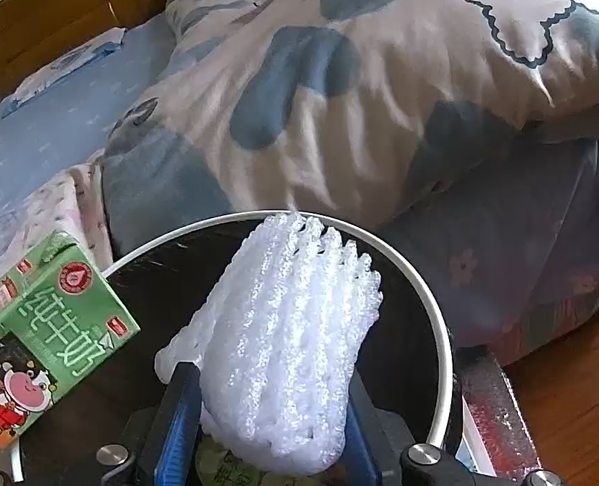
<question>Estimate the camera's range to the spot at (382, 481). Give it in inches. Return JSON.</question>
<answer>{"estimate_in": 2.8}</answer>
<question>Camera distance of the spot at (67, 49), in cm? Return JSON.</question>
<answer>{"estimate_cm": 186.6}</answer>
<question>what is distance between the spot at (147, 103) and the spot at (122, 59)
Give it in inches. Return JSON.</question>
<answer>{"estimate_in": 45.4}</answer>
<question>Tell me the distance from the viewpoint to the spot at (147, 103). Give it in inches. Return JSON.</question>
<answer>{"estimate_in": 16.3}</answer>
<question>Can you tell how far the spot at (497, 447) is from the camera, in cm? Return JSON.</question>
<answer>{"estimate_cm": 43.0}</answer>
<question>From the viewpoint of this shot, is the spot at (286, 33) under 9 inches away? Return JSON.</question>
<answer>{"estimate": false}</answer>
